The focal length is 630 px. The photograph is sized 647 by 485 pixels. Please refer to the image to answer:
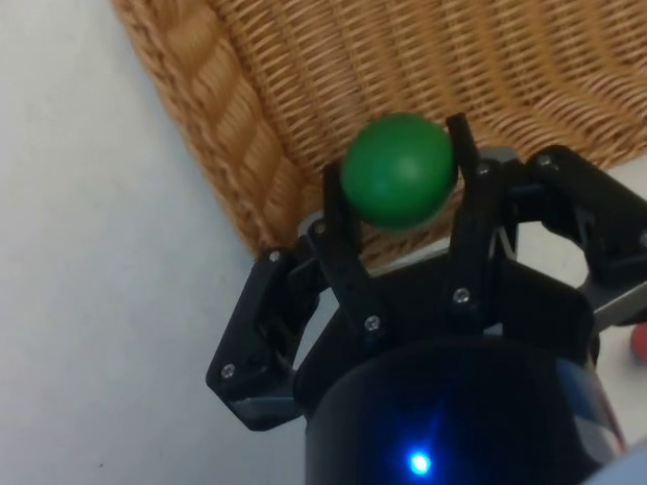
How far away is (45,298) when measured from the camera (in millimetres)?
380

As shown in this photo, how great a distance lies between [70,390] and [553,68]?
0.343 metres

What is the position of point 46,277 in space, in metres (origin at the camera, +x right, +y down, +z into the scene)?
(-0.162, 0.021, 0.375)

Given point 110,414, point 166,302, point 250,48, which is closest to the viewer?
point 250,48

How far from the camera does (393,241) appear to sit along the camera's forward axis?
292 millimetres

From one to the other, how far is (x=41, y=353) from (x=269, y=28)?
0.793 ft

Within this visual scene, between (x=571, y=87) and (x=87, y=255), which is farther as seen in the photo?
(x=87, y=255)

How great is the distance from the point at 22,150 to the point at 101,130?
0.145ft

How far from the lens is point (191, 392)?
412 mm

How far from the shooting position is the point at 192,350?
398 mm

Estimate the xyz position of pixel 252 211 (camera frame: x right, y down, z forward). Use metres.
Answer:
(-0.033, -0.015, 0.296)

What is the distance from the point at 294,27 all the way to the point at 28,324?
23.7 cm

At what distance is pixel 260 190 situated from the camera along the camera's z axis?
30.7 cm

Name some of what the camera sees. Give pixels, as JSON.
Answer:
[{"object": "ball", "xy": [398, 169]}]

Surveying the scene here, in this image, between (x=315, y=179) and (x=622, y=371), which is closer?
(x=315, y=179)

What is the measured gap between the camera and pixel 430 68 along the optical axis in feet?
1.064

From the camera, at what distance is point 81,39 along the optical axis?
0.323m

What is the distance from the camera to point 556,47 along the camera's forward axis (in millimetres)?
322
